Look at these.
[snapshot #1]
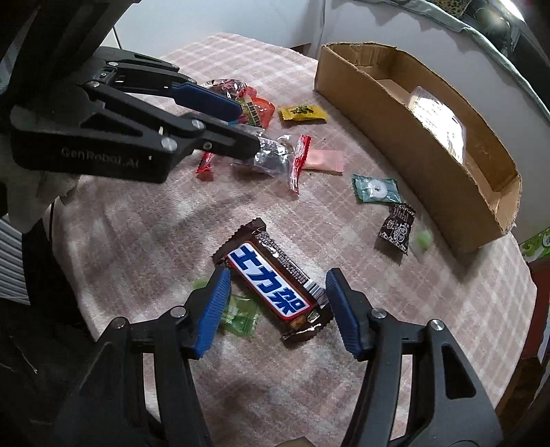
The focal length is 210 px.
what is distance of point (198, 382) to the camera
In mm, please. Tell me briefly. The camera's distance to point (198, 382) comes out to 103 mm.
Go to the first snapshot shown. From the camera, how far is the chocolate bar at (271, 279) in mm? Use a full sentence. The picture puts the chocolate bar at (271, 279) at a depth of 117 mm.
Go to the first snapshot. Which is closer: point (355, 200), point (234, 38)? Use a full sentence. Of point (355, 200) and point (234, 38), nearest the camera position is point (355, 200).
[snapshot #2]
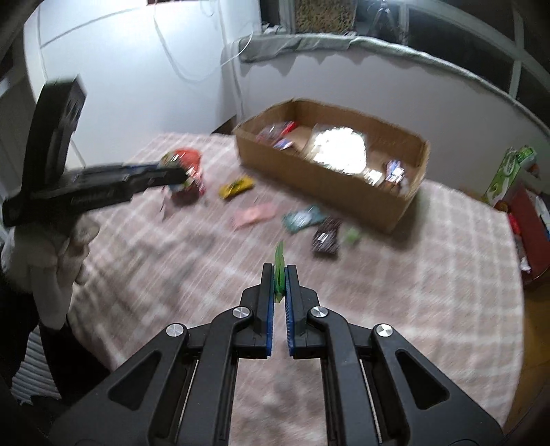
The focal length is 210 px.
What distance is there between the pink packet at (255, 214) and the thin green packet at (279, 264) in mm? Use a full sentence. From the pink packet at (255, 214) to the thin green packet at (279, 264) it is 143 mm.
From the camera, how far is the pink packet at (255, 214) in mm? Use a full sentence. In camera coordinates, the pink packet at (255, 214) has a depth of 257 mm.
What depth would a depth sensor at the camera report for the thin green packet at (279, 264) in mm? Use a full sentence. The thin green packet at (279, 264) appears at a camera distance of 119 mm.
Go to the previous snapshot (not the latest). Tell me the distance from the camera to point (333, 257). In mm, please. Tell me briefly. From the lens, point (333, 257) is about 145 mm away.
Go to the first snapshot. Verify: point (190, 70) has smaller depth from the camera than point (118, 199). nope
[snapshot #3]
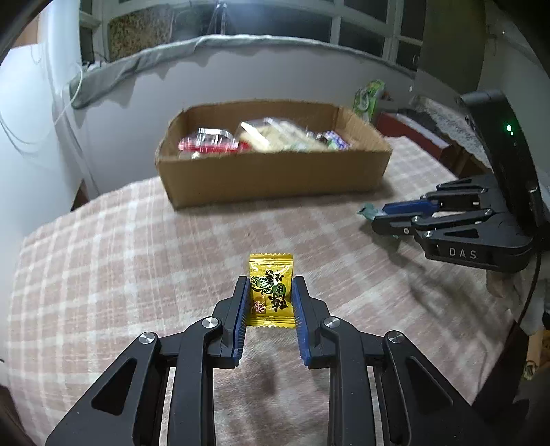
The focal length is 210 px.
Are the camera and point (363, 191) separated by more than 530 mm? nope
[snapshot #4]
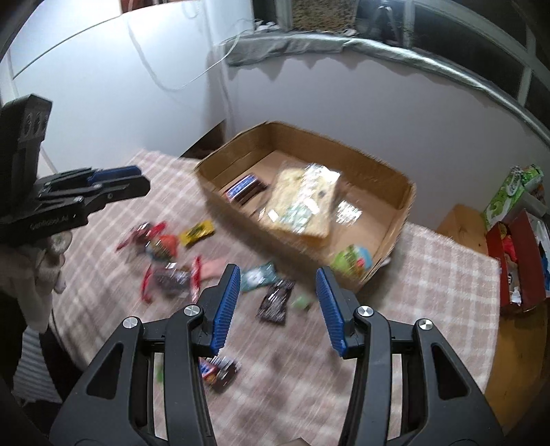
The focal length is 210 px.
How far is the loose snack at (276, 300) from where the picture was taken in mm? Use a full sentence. In this image, the depth of the loose snack at (276, 300) is roughly 210 mm.
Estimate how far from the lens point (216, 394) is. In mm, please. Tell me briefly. Looking through the camera, point (216, 394) is about 151 mm away.
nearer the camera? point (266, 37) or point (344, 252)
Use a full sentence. Of point (266, 37) and point (344, 252), the one in front from the camera's view is point (344, 252).
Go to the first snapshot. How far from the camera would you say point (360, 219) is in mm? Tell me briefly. The range from the camera to point (360, 219) is 158 mm.
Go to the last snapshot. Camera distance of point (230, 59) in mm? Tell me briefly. The z-distance from the camera to point (230, 59) is 557 mm.
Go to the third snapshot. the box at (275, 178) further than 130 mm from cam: yep
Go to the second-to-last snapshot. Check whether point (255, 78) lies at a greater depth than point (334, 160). yep
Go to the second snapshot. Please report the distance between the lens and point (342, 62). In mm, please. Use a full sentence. The estimated depth of point (342, 62) from the camera is 510 mm.
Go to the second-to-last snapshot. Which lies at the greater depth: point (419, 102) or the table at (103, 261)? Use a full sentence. Of point (419, 102) and the table at (103, 261), the more distant from the viewpoint is point (419, 102).
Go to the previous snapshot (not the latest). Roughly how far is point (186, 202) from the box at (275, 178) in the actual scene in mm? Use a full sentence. The real-world distance between point (186, 202) and the box at (275, 178) is approximately 96 mm.
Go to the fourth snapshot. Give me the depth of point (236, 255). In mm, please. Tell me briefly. The z-distance from the camera to point (236, 255) is 258 mm.
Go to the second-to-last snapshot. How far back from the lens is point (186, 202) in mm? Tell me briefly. The distance between the lens and point (186, 202) is 209 mm.
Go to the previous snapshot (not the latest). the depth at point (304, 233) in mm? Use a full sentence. From where the picture was taken, point (304, 233) is about 201 mm away.
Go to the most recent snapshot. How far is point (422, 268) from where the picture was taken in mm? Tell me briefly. The camera is separated from point (422, 268) by 218 mm.
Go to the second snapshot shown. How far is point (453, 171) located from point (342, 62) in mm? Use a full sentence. Point (342, 62) lies at a distance from point (453, 171) of about 561 mm.
